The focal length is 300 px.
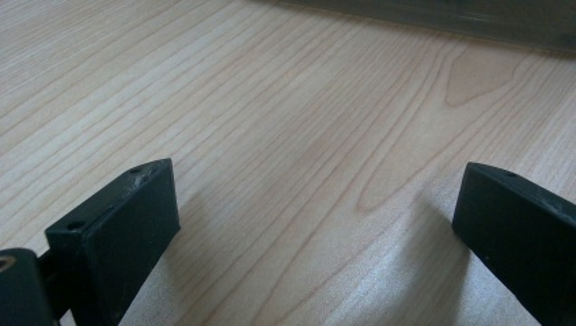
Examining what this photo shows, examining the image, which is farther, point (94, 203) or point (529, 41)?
point (529, 41)

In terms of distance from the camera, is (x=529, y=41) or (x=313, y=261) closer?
(x=313, y=261)

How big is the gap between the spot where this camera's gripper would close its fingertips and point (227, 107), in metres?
0.045

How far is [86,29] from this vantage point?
0.443 ft

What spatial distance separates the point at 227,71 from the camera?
12.4cm

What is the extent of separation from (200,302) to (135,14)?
0.133m

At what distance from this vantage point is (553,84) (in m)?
0.122

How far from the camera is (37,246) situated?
93 mm

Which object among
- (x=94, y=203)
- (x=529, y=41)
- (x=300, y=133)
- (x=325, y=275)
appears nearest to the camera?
(x=94, y=203)

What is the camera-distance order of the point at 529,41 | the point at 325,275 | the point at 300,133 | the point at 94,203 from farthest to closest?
the point at 529,41
the point at 300,133
the point at 325,275
the point at 94,203

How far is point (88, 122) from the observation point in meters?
0.113

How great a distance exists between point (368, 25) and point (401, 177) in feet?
0.252

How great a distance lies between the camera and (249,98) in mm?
118

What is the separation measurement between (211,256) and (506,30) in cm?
16.1

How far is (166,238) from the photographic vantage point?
8.5 cm

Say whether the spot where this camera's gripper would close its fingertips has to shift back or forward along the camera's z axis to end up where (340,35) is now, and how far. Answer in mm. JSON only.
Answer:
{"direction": "forward", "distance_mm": 20}

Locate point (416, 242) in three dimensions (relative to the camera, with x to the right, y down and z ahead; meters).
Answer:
(0.041, 0.025, 0.094)

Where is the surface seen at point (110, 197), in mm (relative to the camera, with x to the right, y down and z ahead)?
(-39, 8, 65)

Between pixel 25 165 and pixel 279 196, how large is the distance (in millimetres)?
92

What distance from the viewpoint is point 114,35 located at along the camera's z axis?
0.133 m

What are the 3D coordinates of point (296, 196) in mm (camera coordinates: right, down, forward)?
(3, 11, 101)

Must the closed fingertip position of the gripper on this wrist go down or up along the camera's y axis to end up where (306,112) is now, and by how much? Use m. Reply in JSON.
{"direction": "up", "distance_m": 0.028}

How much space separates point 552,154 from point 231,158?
0.388 ft

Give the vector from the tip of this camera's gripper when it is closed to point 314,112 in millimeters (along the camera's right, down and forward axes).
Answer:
(1, -28, 2)

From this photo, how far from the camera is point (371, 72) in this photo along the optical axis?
0.409 ft

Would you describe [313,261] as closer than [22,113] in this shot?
Yes
